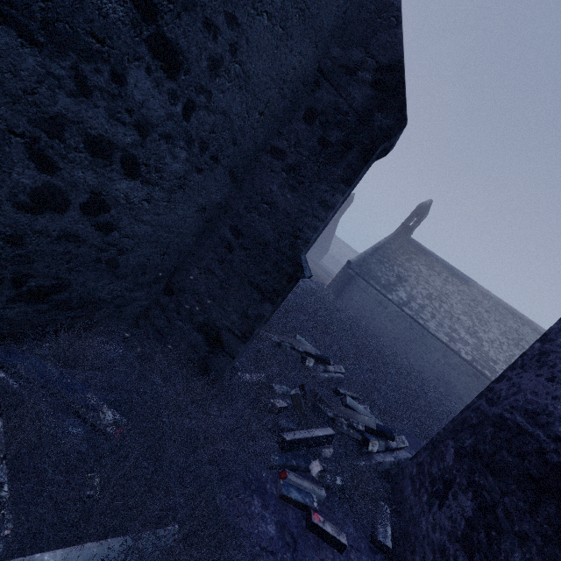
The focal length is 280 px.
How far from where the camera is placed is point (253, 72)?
96.2 inches

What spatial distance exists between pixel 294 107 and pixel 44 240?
265cm

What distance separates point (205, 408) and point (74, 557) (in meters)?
1.76

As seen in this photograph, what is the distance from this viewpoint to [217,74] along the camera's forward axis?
2232 millimetres

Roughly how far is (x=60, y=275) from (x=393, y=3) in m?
4.02

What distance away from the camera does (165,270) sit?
3303 millimetres

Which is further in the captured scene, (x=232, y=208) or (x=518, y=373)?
(x=518, y=373)

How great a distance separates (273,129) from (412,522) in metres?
5.18

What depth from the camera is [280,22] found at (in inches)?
91.2

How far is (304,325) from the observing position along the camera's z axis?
31.6ft

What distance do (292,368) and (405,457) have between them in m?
2.64

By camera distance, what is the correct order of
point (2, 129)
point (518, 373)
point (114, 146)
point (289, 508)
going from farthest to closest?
point (518, 373), point (289, 508), point (114, 146), point (2, 129)

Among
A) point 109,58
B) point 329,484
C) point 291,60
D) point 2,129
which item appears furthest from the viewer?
point 329,484

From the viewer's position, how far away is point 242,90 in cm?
248

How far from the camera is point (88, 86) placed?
1.72 meters

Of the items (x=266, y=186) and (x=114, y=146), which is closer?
(x=114, y=146)

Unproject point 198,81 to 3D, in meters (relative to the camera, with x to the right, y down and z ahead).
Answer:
(-0.63, -1.53, 2.17)

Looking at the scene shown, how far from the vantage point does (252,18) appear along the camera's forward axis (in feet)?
7.02

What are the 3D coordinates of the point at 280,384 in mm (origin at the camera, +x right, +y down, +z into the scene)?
(8, 1907, 5148)

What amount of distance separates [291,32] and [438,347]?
23.7 metres

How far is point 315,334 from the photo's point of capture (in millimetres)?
9367

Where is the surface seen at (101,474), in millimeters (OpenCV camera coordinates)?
(-1253, 1357, 1960)

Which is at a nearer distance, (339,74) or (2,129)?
(2,129)
